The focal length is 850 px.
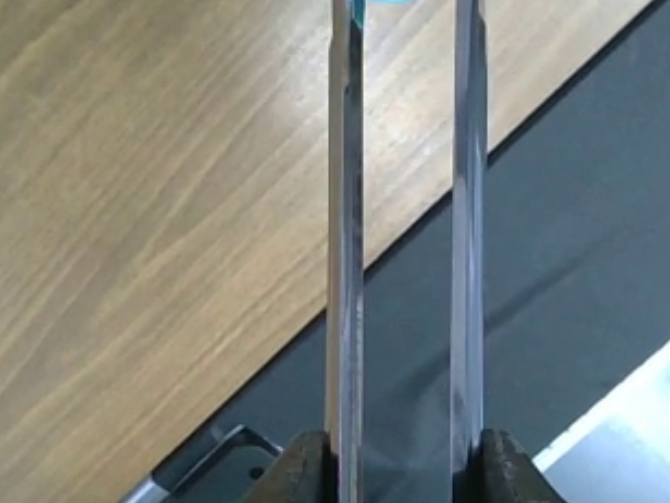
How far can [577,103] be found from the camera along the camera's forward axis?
313mm

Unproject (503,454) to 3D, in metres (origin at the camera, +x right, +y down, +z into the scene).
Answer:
(0.025, 0.030, 0.122)

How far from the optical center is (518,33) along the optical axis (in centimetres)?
30.2

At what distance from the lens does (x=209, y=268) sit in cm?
31.6

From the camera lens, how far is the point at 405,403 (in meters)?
0.35

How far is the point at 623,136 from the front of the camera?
1.049 ft

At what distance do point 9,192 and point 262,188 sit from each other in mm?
83

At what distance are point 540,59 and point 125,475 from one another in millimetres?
226

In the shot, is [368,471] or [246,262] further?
[368,471]

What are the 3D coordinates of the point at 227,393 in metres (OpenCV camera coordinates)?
(-0.042, 0.056, 0.335)

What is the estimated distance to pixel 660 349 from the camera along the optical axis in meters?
0.36

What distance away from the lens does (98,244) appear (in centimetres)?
30.5

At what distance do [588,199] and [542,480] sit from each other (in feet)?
0.77

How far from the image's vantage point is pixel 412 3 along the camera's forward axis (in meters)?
0.29

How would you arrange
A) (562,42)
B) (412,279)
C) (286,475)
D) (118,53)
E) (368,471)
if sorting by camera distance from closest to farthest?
(286,475)
(118,53)
(562,42)
(412,279)
(368,471)

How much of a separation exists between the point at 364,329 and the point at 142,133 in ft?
0.36

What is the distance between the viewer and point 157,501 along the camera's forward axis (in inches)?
13.63

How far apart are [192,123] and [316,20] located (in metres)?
0.05

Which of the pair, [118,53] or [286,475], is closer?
[286,475]

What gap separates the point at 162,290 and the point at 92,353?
36 millimetres

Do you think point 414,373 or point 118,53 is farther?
point 414,373

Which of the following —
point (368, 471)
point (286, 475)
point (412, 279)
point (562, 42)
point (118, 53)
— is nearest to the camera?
point (286, 475)

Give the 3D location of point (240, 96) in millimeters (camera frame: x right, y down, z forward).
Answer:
(-31, -51, 295)
